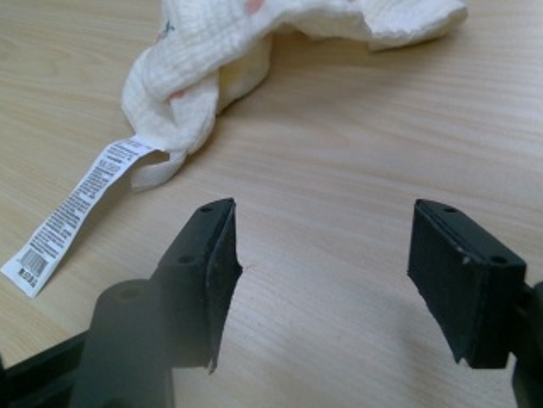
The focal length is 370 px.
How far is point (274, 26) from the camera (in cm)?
17.1
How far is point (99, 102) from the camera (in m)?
0.243
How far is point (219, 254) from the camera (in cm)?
8.0
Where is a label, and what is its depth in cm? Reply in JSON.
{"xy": [31, 267], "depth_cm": 16.6}
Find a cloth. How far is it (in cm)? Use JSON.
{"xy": [202, 67], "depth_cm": 19.0}
